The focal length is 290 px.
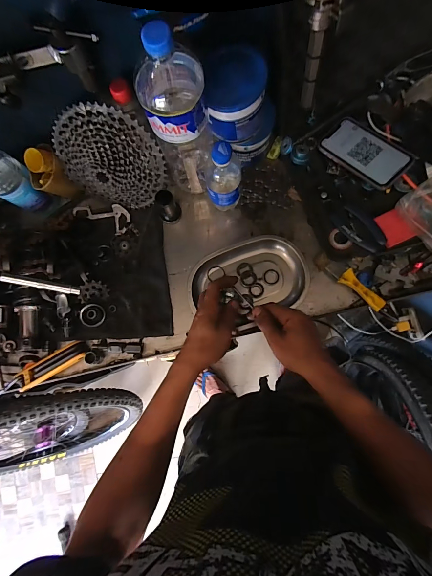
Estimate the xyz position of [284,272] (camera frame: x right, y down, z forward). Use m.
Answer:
(0.131, -0.030, 0.561)

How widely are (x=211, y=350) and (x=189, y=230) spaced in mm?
277

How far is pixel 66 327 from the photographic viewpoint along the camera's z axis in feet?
1.829

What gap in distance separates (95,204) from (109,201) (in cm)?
3.8

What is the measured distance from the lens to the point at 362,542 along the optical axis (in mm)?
202

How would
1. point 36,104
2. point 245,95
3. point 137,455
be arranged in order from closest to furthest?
point 137,455
point 245,95
point 36,104

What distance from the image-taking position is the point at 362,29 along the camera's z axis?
0.471m

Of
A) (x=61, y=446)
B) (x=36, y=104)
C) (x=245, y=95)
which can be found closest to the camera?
(x=245, y=95)

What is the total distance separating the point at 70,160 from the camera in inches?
20.62

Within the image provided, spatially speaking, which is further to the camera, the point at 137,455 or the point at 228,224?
the point at 228,224

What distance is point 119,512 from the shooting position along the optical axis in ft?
1.128

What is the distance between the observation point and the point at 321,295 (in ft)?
1.805

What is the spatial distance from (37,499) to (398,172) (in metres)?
1.845

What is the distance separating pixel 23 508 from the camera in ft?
4.434

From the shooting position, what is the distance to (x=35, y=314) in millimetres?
560

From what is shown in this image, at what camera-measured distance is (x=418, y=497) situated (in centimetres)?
31.6

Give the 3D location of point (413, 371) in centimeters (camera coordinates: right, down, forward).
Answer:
(57.6, 24.4, 85.4)

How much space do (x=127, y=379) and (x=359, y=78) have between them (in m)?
1.378

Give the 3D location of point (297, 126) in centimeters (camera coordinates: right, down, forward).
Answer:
(15.1, -29.8, 54.1)

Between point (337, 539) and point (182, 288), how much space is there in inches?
16.78

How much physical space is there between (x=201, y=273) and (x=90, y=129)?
29.9cm

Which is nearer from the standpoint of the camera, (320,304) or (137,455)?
(137,455)

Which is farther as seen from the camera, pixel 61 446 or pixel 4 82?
pixel 61 446
